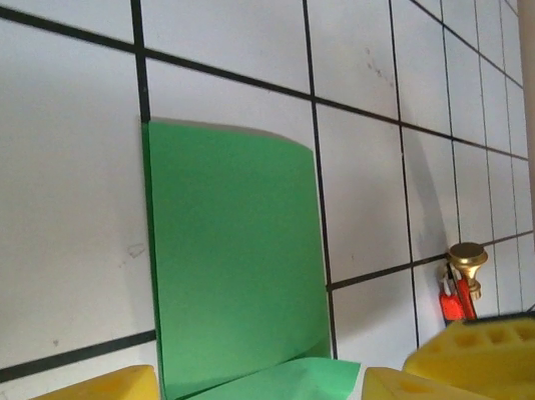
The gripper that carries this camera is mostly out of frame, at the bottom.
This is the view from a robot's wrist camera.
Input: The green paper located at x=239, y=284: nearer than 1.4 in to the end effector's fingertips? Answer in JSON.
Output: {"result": false}
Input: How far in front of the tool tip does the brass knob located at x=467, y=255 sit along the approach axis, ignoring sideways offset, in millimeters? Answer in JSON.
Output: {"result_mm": 204}
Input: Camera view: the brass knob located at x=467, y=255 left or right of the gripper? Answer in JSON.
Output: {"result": "right"}
